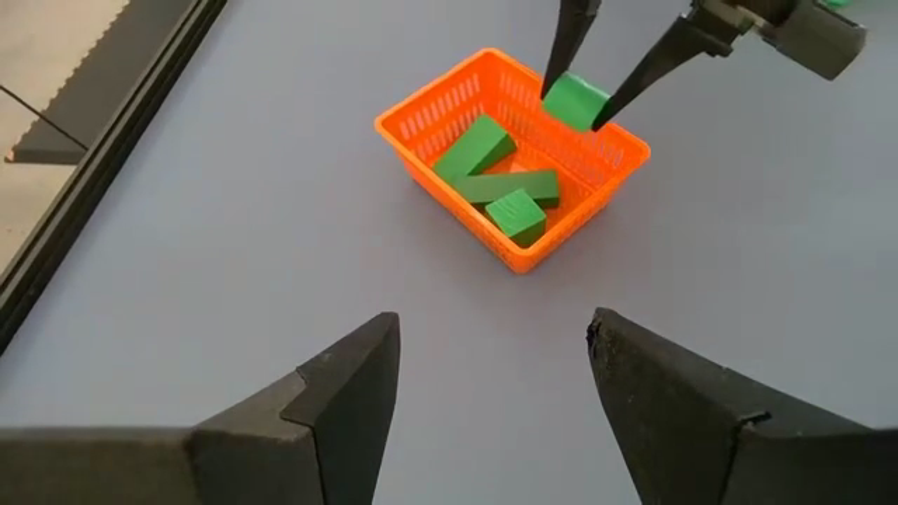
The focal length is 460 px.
Operator check: the block @ column 575, row 101 left or right of TCP? Answer in a sentence.
To line up with the block @ column 575, row 101, the gripper must shift right.
In the wrist camera, up or down from the end effector centerline, how far is the block @ column 575, row 101? A rough figure will do. Answer in a sentence.
The TCP, moving up or down in the tool frame to center on the block @ column 575, row 101, needs to go 5 centimetres up.
Estimate depth: the block @ column 575, row 101. A rough figure will do. Answer in a sentence.
In this image, the depth of the block @ column 575, row 101 is roughly 26 centimetres.
